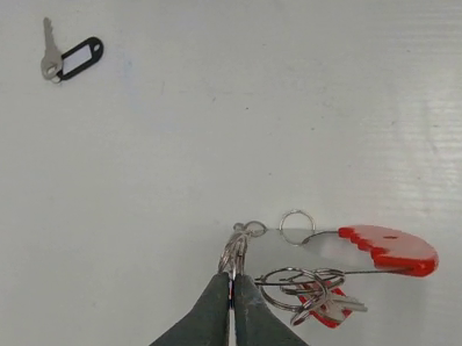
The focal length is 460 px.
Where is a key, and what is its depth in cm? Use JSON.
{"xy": [52, 56], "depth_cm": 37.0}
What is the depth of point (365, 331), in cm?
27.1
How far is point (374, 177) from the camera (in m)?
0.273
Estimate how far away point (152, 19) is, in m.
0.336
